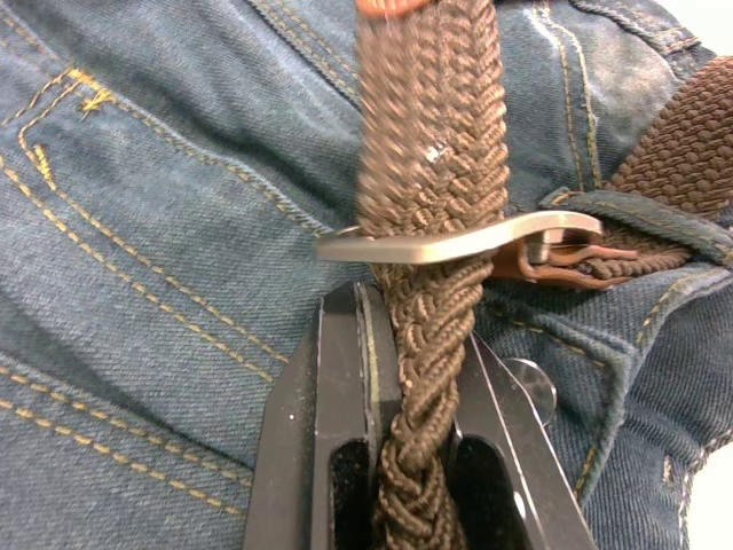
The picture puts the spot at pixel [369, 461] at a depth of 57 millimeters.
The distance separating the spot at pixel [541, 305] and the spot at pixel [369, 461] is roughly 54 millimeters.
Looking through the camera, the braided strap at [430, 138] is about 76 millimeters away.
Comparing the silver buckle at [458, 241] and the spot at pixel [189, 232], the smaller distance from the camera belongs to the silver buckle at [458, 241].
